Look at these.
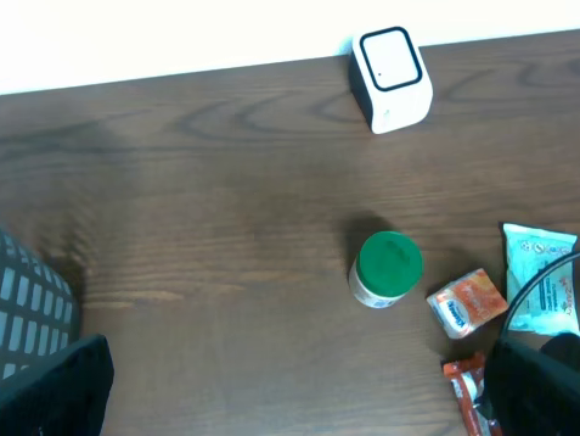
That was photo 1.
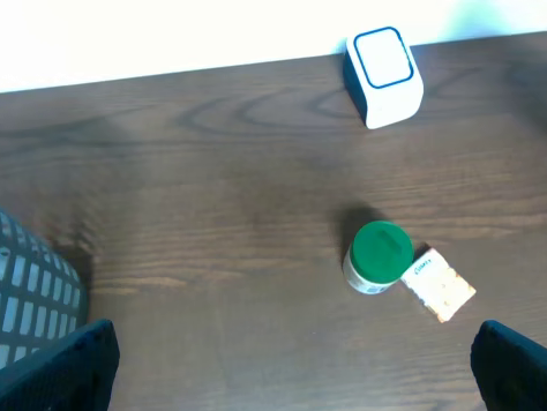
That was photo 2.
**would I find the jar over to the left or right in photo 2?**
Right.

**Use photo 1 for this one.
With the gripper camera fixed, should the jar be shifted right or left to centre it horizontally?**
Left.

